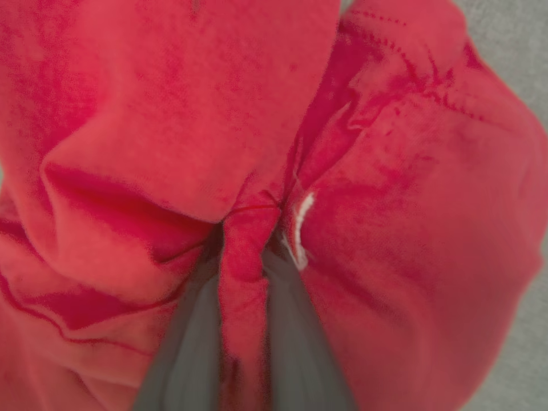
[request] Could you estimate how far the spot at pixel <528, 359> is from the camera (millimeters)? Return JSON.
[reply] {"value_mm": 112}
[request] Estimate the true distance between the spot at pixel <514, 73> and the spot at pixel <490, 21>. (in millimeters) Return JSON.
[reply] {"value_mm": 21}
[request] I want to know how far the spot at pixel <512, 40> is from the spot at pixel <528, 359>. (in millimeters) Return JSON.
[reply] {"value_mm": 124}
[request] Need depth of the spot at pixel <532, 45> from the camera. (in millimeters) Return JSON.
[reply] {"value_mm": 100}
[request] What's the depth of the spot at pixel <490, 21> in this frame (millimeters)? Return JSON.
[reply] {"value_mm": 99}
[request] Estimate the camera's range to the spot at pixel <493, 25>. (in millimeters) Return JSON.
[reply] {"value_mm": 99}
